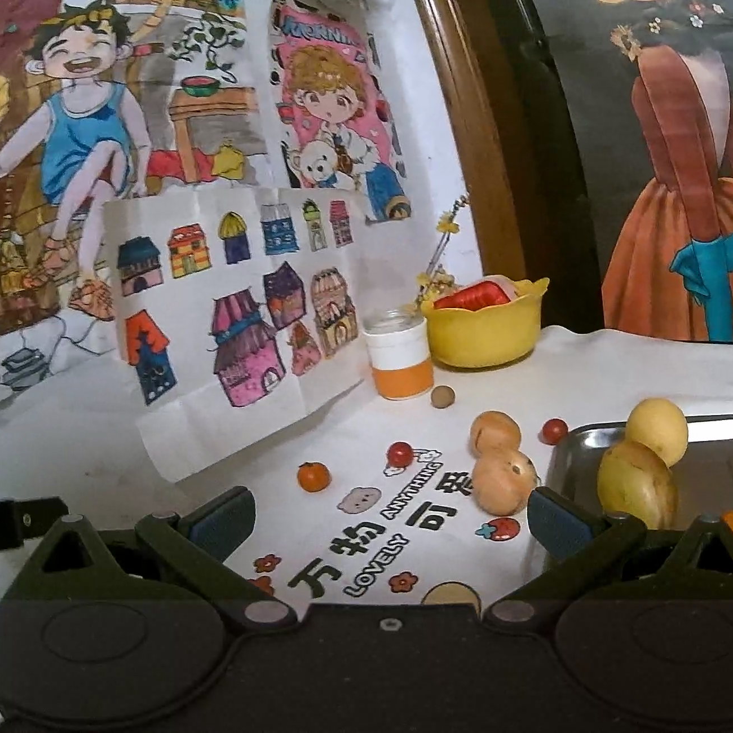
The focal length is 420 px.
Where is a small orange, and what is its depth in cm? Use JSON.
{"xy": [316, 477], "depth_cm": 37.5}
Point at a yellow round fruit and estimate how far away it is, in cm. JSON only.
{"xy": [657, 423], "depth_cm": 26.6}
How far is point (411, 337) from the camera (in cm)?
51.8
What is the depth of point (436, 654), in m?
0.047
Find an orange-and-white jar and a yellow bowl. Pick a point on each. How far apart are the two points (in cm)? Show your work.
Orange-and-white jar: pixel (393, 334), depth ≈ 51.3 cm
Yellow bowl: pixel (494, 334), depth ≈ 53.8 cm
Gap across the image ≈ 13.1 cm
Depth gap = 53.8 - 51.3 = 2.5 cm
Straight-line distance = √(gap across the image² + depth gap²) = √(13.1² + 2.5²) = 13.3 cm
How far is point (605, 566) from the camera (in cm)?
6.5
